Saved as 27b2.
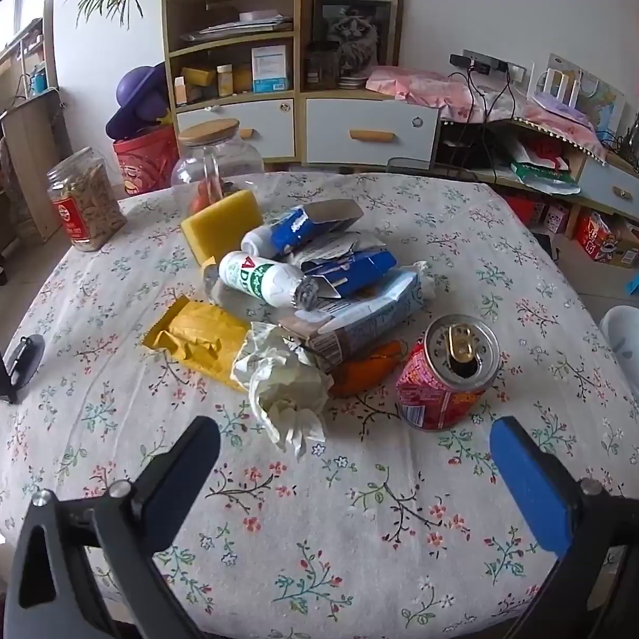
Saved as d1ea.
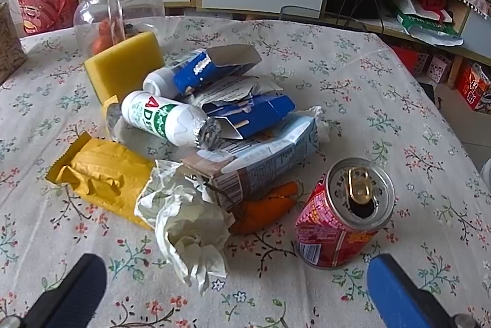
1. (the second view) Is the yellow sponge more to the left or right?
Left
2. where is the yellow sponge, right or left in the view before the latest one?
Left
